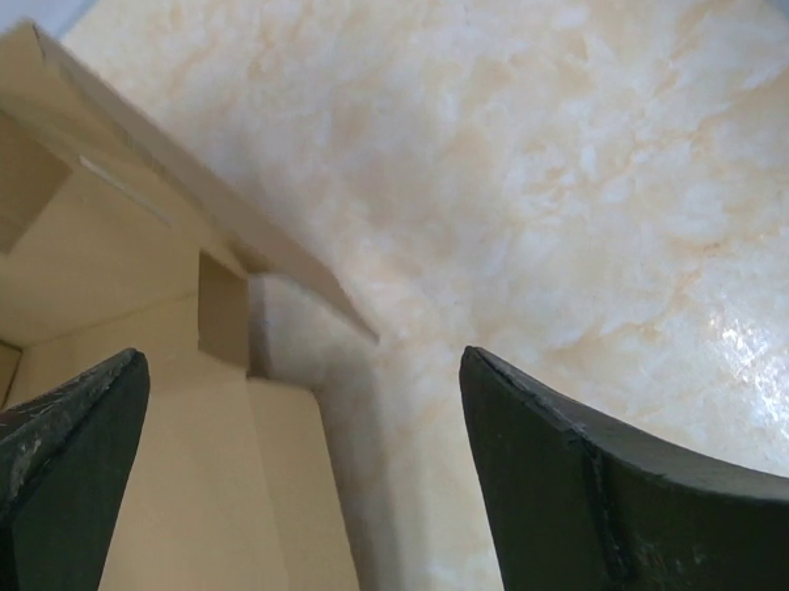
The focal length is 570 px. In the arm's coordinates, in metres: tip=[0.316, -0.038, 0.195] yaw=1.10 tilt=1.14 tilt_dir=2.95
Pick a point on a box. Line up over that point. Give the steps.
Box: pixel (15, 229)
Going straight down, the gripper lands at: (478, 375)
Offset right in the picture ≈ -0.161 m
Offset up in the picture ≈ 0.061 m
Picture right, in the arm's axes = (cos(yaw), sin(yaw)) = (cos(1.10), sin(1.10)) = (0.454, 0.891)
Picture up, in the arm's axes = (-sin(yaw), cos(yaw)) = (-0.891, 0.454)
Move = offset right × picture right + offset up × picture up = -0.161 × (0.454, 0.891) + 0.061 × (-0.891, 0.454) = (-0.127, -0.116) m
Goal = tip + move = (0.316, -0.038) + (-0.127, -0.116) = (0.189, -0.154) m
Length of the move = √((-0.127)² + (-0.116)²) = 0.172 m
Lined up to begin with (within 0.02 m)? 0.172 ≥ 0.02, so no
